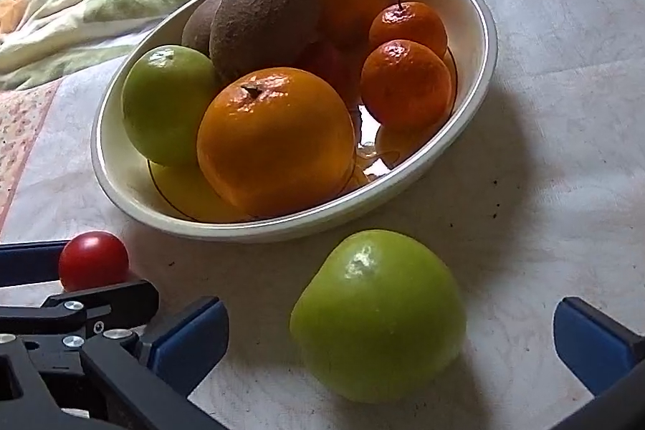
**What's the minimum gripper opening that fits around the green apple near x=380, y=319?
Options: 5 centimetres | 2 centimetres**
5 centimetres

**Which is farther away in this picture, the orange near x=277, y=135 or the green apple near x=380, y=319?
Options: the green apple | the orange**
the orange

